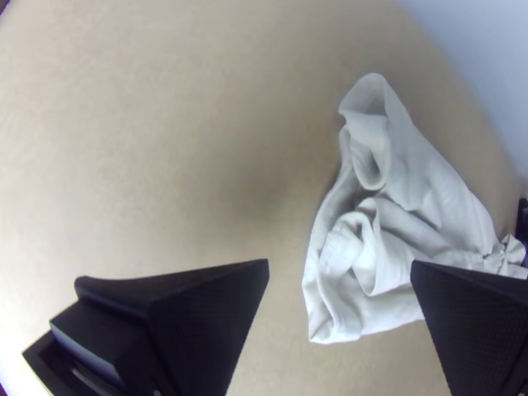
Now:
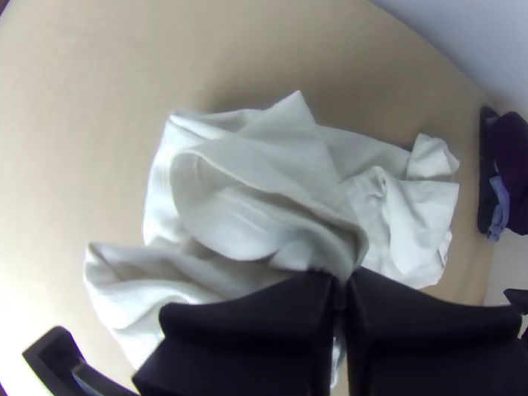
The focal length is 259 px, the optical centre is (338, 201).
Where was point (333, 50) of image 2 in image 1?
[475, 161]
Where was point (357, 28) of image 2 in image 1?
[482, 143]
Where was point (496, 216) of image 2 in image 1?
hidden
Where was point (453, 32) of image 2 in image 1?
[512, 136]
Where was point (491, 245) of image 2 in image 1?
hidden
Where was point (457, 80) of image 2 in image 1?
[512, 178]
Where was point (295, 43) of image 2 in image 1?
[464, 154]
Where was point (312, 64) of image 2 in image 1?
[469, 172]
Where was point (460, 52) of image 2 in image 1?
[509, 149]
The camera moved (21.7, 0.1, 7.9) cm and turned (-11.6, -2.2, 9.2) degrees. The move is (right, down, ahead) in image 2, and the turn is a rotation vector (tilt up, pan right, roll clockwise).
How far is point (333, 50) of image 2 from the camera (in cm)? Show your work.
In image 1: (475, 161)
Lens distortion: too large to triangulate
Depth ≈ 25.5 cm
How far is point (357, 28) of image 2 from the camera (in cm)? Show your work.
In image 1: (482, 143)
Lens distortion: too large to triangulate
Depth ≈ 27.4 cm
